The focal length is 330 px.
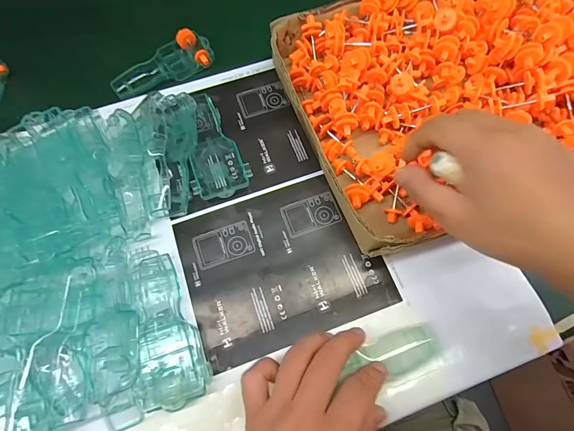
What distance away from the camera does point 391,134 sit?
13.34 inches

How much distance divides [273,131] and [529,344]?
1.033 ft

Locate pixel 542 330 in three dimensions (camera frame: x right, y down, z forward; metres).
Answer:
(0.222, 0.100, 0.287)

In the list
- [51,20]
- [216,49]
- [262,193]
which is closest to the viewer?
[262,193]

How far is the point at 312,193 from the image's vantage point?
0.341 meters

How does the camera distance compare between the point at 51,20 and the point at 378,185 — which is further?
the point at 51,20

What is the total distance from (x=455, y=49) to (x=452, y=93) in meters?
0.045

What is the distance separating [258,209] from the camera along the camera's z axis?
33.3 cm

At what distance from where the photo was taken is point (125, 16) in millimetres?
950

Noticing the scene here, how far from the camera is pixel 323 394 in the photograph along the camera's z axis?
220 millimetres

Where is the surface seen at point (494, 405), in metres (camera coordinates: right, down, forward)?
(0.539, 0.495, 0.858)

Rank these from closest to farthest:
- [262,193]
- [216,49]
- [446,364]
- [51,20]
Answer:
1. [446,364]
2. [262,193]
3. [51,20]
4. [216,49]

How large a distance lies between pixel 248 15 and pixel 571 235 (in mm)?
1167

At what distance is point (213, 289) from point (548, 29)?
0.399m

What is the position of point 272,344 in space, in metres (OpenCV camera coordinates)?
(-0.013, 0.113, 0.288)

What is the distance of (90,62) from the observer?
0.909 metres

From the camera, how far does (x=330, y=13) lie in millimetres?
375

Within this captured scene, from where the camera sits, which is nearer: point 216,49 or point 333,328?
point 333,328

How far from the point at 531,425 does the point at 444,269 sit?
796mm

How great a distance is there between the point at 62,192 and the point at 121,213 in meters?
0.054

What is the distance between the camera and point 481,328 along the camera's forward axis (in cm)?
29.2

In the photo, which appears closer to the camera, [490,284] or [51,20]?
[490,284]

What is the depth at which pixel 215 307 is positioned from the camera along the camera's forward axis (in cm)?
30.0
